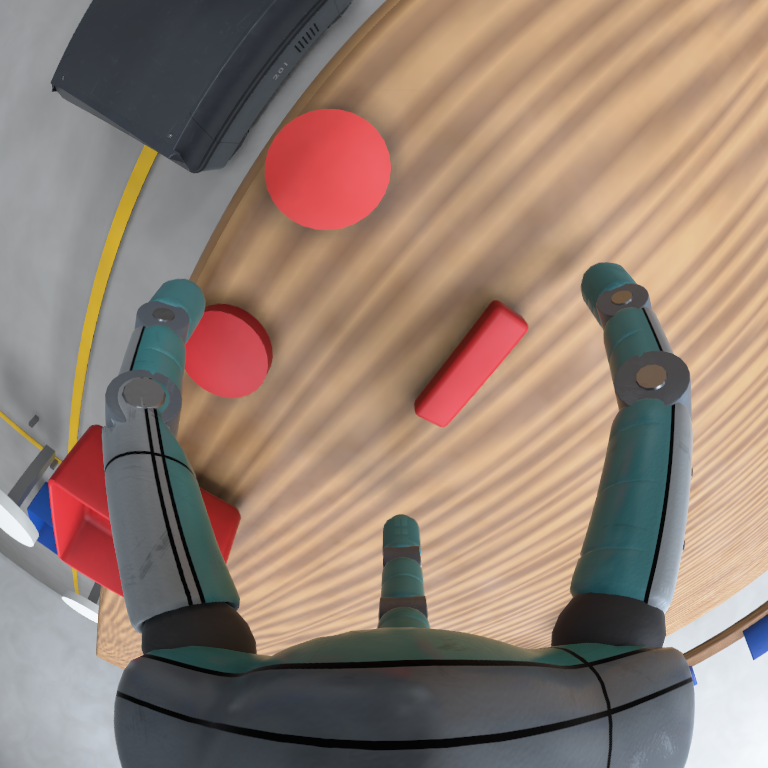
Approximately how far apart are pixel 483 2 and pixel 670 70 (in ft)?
0.272

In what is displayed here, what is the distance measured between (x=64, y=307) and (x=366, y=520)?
52.33 inches

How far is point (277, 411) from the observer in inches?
7.08

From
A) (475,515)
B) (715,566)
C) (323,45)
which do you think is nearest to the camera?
(475,515)

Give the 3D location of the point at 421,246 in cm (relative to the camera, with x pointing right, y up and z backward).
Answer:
(1.4, 5.2, -13.5)

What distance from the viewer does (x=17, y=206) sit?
0.717 meters

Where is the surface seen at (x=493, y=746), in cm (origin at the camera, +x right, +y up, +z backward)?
(0.8, -2.6, -1.7)

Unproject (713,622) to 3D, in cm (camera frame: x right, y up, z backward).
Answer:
(333.4, -241.3, -218.8)

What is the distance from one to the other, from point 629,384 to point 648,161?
11.5cm

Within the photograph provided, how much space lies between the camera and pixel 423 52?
0.308 ft

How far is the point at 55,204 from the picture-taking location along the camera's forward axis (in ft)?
2.428

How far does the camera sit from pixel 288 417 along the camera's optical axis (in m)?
0.182

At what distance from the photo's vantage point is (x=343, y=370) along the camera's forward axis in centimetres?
16.6

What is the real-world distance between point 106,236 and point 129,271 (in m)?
0.133

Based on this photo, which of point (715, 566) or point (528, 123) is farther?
point (715, 566)

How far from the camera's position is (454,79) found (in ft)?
0.326

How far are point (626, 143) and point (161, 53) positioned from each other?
753 mm

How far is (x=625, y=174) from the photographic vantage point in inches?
4.43

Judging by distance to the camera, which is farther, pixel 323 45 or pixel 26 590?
pixel 26 590

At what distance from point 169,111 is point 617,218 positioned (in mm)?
717

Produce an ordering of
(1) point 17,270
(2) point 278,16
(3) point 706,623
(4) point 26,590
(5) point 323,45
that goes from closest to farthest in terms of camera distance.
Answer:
(2) point 278,16
(5) point 323,45
(1) point 17,270
(3) point 706,623
(4) point 26,590

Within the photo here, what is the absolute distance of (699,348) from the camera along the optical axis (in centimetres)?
15.3

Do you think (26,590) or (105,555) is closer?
(105,555)
